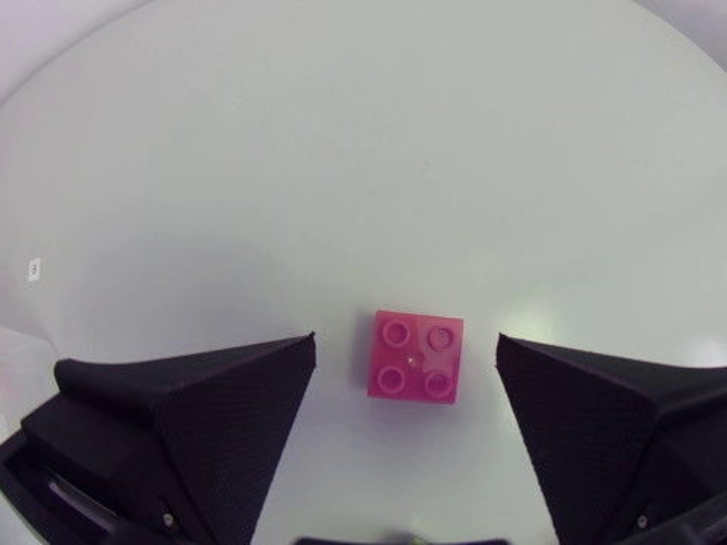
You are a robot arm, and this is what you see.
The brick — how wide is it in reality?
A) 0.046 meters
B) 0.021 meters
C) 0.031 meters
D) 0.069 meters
C)
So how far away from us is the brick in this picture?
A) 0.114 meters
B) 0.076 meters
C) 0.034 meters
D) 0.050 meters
A)
